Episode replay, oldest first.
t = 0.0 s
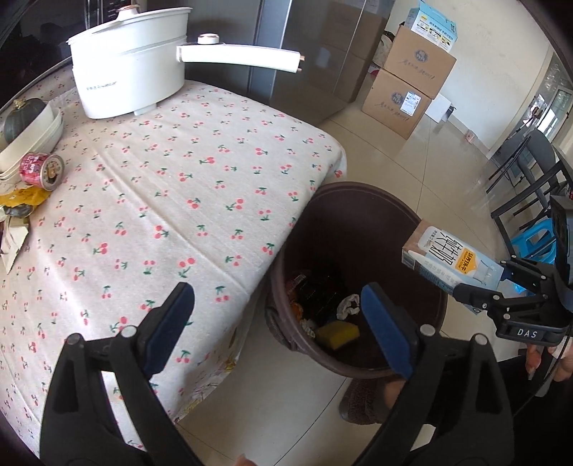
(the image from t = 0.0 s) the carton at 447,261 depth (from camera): 16.8 centimetres
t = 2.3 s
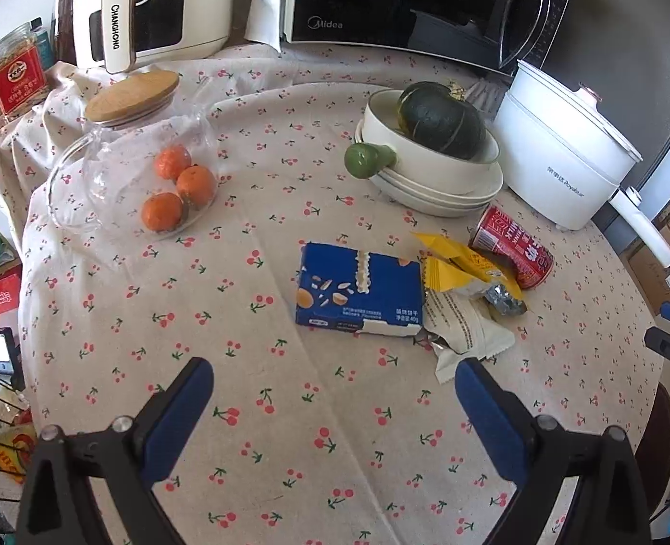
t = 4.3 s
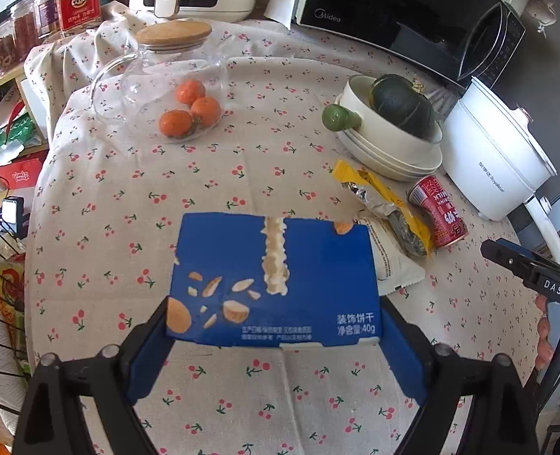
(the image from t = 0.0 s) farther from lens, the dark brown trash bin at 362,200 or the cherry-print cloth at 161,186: the dark brown trash bin
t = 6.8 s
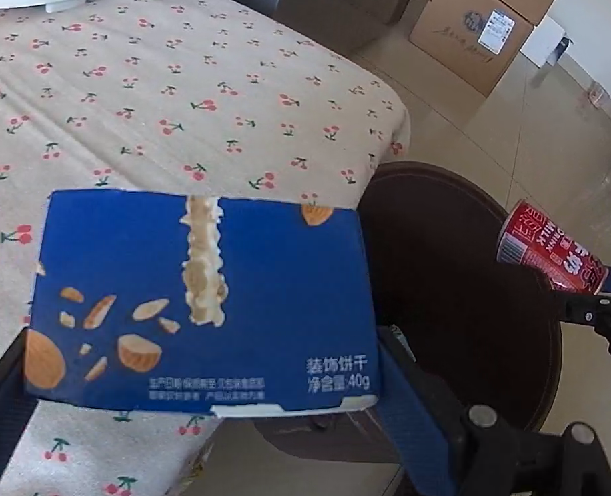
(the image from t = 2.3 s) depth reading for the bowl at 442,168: 23.6 centimetres
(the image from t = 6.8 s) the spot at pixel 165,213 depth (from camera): 10.4 centimetres
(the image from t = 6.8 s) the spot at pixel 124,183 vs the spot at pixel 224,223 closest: the spot at pixel 224,223
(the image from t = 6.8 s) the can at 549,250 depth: 23.7 centimetres
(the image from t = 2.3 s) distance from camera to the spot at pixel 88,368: 15.9 centimetres
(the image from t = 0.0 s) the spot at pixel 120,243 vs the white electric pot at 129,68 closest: the spot at pixel 120,243
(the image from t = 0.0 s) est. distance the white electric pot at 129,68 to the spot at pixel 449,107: 241.7 centimetres
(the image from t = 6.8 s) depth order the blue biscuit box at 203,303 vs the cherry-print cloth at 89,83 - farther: the cherry-print cloth
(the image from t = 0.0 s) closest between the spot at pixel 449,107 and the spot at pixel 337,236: the spot at pixel 337,236
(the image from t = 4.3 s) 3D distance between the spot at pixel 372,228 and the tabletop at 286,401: 17.8 centimetres
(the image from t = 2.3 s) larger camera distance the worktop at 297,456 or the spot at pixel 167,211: the spot at pixel 167,211
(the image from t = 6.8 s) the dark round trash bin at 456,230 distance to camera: 40.1 centimetres
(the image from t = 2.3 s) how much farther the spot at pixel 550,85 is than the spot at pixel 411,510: 7.9 centimetres
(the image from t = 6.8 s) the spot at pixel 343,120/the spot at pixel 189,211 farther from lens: the spot at pixel 343,120
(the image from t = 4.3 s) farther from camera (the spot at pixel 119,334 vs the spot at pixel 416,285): the spot at pixel 416,285
